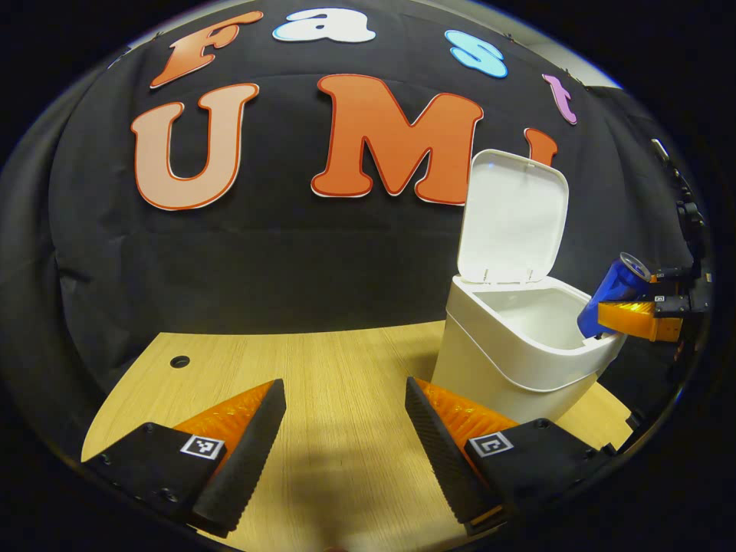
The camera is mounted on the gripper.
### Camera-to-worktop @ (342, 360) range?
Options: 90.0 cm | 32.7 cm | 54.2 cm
54.2 cm

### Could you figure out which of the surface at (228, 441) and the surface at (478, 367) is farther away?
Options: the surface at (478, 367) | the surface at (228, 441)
the surface at (478, 367)

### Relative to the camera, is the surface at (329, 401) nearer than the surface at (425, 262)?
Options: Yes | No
Yes

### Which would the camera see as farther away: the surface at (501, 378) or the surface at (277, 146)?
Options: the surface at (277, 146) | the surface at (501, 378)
the surface at (277, 146)

